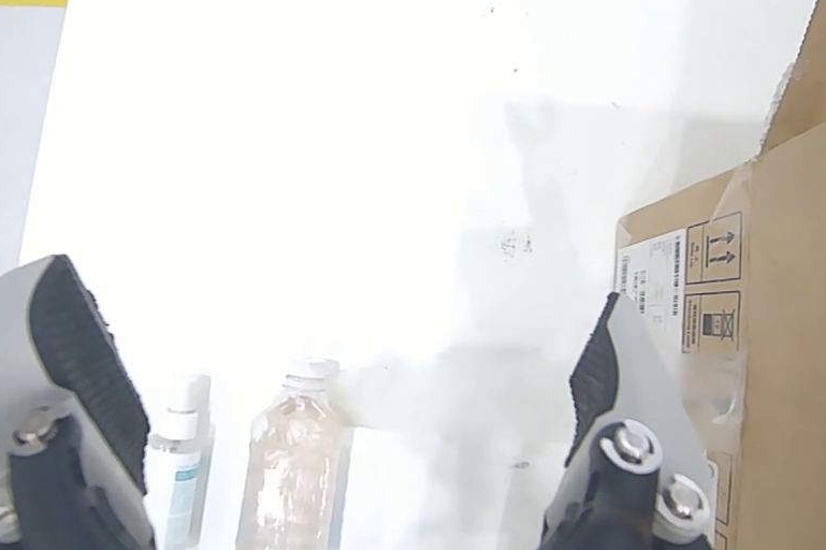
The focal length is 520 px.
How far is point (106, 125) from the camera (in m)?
0.438
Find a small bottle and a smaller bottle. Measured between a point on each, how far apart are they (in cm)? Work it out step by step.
Small bottle: at (295, 438), depth ≈ 37.3 cm
Smaller bottle: at (172, 446), depth ≈ 38.3 cm
Difference across the image ≈ 9.5 cm
Depth difference = 38.3 - 37.3 = 1.0 cm
Distance = √(difference across the image² + depth difference²) = √(9.5² + 1.0²) = 9.6 cm
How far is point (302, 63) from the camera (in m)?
0.428
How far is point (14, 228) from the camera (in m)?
1.101
